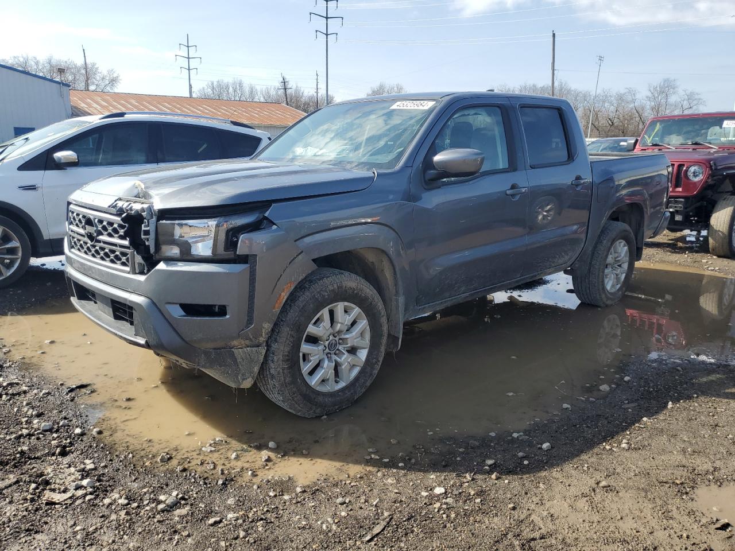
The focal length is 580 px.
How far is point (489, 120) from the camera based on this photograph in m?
4.55

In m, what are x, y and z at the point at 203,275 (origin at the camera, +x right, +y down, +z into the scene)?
(-0.84, 0.00, 2.98)

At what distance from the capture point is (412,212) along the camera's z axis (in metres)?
3.78

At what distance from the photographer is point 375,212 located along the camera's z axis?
3.57m

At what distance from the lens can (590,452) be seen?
3.23m

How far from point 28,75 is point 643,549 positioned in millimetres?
23001

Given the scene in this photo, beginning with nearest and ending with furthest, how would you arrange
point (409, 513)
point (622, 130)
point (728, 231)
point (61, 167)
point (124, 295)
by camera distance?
point (409, 513) → point (124, 295) → point (61, 167) → point (728, 231) → point (622, 130)

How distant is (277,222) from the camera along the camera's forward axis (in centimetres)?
313

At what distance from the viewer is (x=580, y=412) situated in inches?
147

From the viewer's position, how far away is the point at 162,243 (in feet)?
10.2

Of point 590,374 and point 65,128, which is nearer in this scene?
point 590,374

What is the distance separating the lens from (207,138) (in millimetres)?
7441

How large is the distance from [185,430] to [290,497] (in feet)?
3.08

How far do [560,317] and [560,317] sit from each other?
2 centimetres

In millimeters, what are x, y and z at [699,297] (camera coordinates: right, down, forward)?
(3848, 249, 6707)

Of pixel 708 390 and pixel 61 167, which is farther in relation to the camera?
pixel 61 167

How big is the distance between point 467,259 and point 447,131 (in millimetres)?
928

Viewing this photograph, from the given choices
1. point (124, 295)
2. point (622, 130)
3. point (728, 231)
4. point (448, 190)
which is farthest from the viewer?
point (622, 130)

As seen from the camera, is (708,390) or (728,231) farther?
(728,231)

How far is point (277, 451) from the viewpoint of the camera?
3.19m

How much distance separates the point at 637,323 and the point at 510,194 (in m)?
2.19

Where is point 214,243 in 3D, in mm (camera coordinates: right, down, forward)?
(-796, -166, 3014)

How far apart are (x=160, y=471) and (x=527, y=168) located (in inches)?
137
